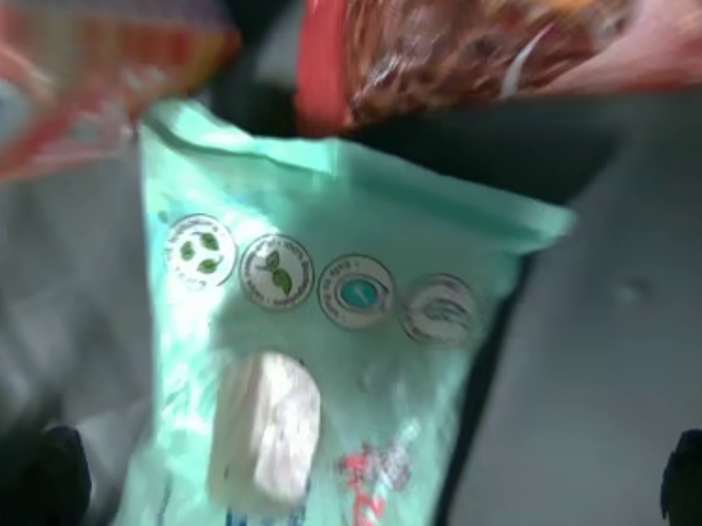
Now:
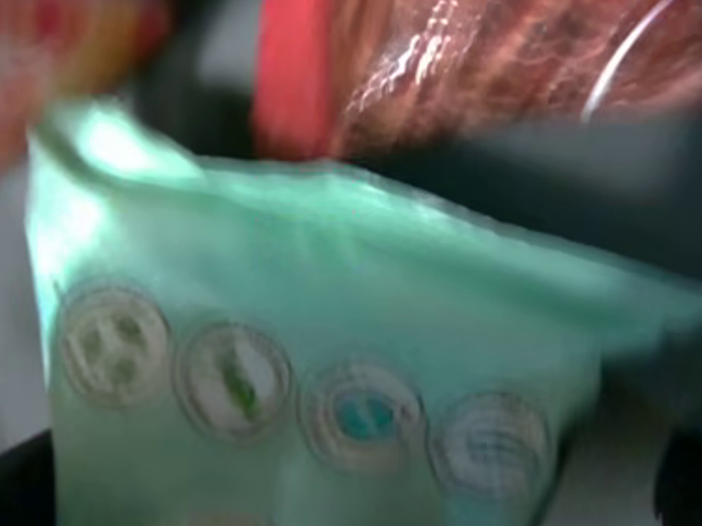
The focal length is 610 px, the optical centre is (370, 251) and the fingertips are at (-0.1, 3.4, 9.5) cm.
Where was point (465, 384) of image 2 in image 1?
[423, 271]
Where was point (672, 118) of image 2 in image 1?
[555, 103]
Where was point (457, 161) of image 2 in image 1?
[424, 131]
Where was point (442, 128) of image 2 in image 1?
[415, 109]
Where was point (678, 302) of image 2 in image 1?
[556, 222]
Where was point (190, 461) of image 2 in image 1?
[248, 321]
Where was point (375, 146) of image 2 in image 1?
[373, 121]
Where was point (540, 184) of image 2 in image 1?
[478, 146]
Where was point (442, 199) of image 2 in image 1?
[405, 160]
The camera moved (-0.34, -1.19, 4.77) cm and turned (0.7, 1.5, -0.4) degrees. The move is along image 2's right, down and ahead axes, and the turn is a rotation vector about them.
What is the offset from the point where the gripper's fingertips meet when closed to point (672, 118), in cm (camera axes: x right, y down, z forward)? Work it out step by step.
Match in image 1: (555, 103)
Lens distortion: small
With the camera's turn undone = (555, 103) rotated by (-0.7, -1.5, 0.4) degrees = (538, 113)
Parallax in x = 538 - 672 = -134 px
Pixels from centre = 538 - 370 = 168 px
Depth = (focal length * move right - pixels from centre * move ahead) / parallax = (610 * (-0.34) - 168 * 4.77) / (-134) = (-207.4 - 801.36) / (-134) = -1008.76 / (-134) = 7.5 cm
Right of the camera = (x - centre x) * depth / focal length = (672 - 370) * 7.5 / 610 = 3.7 cm
Down from the camera = (y - centre y) * depth / focal length = (118 - 251) * 7.5 / 610 = -1.6 cm
From the fingertips = (right, down, depth) - fingertips = (3.7, -1.6, 7.5) - (-0.1, 3.4, 9.5) = (3.8, -5.0, -2.0) cm
Would closing now pinch that exact spot? no
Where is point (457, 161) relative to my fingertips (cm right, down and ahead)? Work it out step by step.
Match in image 1: (424, 131)
Lens distortion: small
With the camera's turn undone = (424, 131) rotated by (-0.7, -1.5, 0.4) degrees = (409, 139)
Parallax in x = 409 - 457 = -48 px
Pixels from centre = 409 - 370 = 39 px
Depth = (focal length * move right - pixels from centre * move ahead) / parallax = (610 * (-0.34) - 39 * 4.77) / (-48) = (-207.4 - 186.03) / (-48) = -393.43 / (-48) = 8.2 cm
Right of the camera = (x - centre x) * depth / focal length = (457 - 370) * 8.2 / 610 = 1.2 cm
Down from the camera = (y - centre y) * depth / focal length = (161 - 251) * 8.2 / 610 = -1.2 cm
From the fingertips = (right, down, depth) - fingertips = (1.2, -1.2, 8.2) - (-0.1, 3.4, 9.5) = (1.3, -4.6, -1.3) cm
Would closing now pinch that exact spot? no
